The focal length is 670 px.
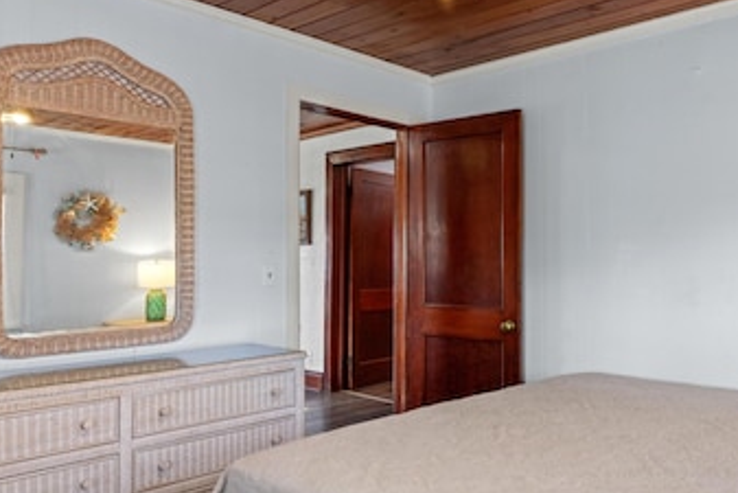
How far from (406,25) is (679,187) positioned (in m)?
1.61

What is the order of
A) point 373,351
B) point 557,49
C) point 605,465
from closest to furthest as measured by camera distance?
point 605,465, point 557,49, point 373,351

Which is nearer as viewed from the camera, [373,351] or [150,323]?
[150,323]

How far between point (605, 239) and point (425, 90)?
1.70 metres

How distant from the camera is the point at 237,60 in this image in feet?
11.8

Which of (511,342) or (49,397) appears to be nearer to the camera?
(49,397)

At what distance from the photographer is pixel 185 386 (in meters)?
2.88

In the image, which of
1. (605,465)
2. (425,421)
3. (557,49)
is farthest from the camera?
(557,49)

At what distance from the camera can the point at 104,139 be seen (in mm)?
3192

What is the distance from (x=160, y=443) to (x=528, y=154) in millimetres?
2386

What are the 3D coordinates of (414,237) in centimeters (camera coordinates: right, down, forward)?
(31, -5, 425)

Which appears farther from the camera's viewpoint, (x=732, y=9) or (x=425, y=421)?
(x=732, y=9)

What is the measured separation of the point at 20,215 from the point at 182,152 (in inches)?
28.6

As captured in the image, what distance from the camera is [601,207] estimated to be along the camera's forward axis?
11.2ft

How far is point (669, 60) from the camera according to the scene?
3.13 metres

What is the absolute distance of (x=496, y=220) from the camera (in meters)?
3.78

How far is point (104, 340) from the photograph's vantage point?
3124 mm

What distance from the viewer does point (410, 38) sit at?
145 inches

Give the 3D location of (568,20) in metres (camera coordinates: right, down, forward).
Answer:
(1.01, -1.14, 3.26)

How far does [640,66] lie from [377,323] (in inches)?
154

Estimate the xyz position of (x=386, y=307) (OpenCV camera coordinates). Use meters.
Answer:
(0.20, 0.60, 6.54)

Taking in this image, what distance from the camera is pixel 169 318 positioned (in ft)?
10.9

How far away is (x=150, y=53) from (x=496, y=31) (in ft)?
5.49
